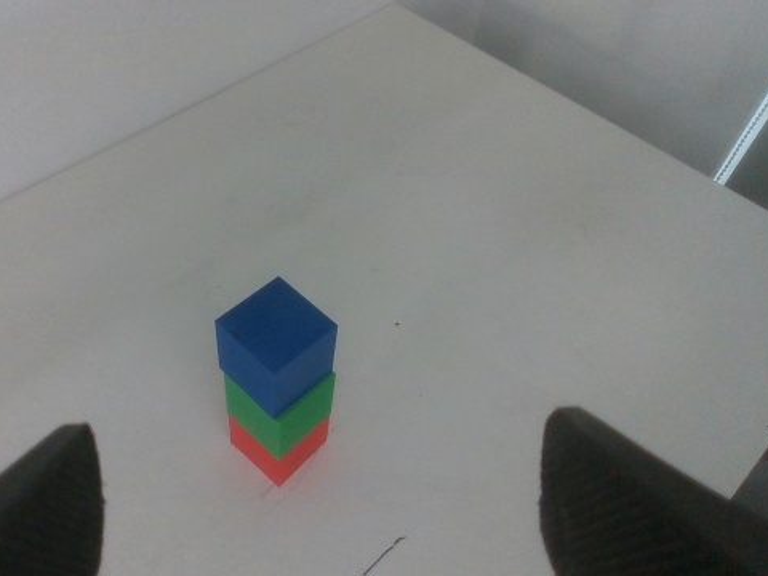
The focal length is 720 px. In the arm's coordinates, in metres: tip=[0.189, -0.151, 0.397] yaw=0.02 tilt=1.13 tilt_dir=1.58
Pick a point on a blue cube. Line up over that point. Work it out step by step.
Blue cube: at (276, 343)
Where the gripper would land: below the image
Gap right in the image ≈ -0.016 m
Gap up in the image ≈ 0.186 m
Image right, in the arm's axes = (cos(yaw), sin(yaw)) = (cos(0.02), sin(0.02)) = (1.000, 0.020)
Image up, in the arm's axes = (-sin(yaw), cos(yaw)) = (-0.020, 1.000)
Move = gap right × image right + gap up × image up = -0.016 × (1.000, 0.020) + 0.186 × (-0.020, 1.000) = (-0.020, 0.186) m
Target = tip + move = (0.189, -0.151) + (-0.020, 0.186) = (0.169, 0.035) m
Length of the move = √((-0.020)² + 0.186²) = 0.187 m
Lined up to begin with (within 0.02 m)? 0.187 ≥ 0.02, so no
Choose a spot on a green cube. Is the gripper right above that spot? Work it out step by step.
Green cube: at (279, 424)
Where the gripper would land: below the image
Gap right in the image ≈ -0.017 m
Gap up in the image ≈ 0.174 m
Image right, in the arm's axes = (cos(yaw), sin(yaw)) = (cos(0.02), sin(0.02)) = (1.000, 0.020)
Image up, in the arm's axes = (-sin(yaw), cos(yaw)) = (-0.020, 1.000)
Move = gap right × image right + gap up × image up = -0.017 × (1.000, 0.020) + 0.174 × (-0.020, 1.000) = (-0.020, 0.174) m
Target = tip + move = (0.189, -0.151) + (-0.020, 0.174) = (0.169, 0.023) m
Length of the move = √((-0.020)² + 0.174²) = 0.175 m
Lined up (within 0.02 m)? 0.175 ≥ 0.02, so no
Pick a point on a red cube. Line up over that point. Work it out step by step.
Red cube: at (276, 456)
Where the gripper would land: below the image
Gap right in the image ≈ -0.020 m
Gap up in the image ≈ 0.182 m
Image right, in the arm's axes = (cos(yaw), sin(yaw)) = (cos(0.02), sin(0.02)) = (1.000, 0.020)
Image up, in the arm's axes = (-sin(yaw), cos(yaw)) = (-0.020, 1.000)
Move = gap right × image right + gap up × image up = -0.020 × (1.000, 0.020) + 0.182 × (-0.020, 1.000) = (-0.024, 0.182) m
Target = tip + move = (0.189, -0.151) + (-0.024, 0.182) = (0.165, 0.031) m
Length of the move = √((-0.024)² + 0.182²) = 0.184 m
Lined up to begin with (within 0.02 m)? 0.184 ≥ 0.02, so no
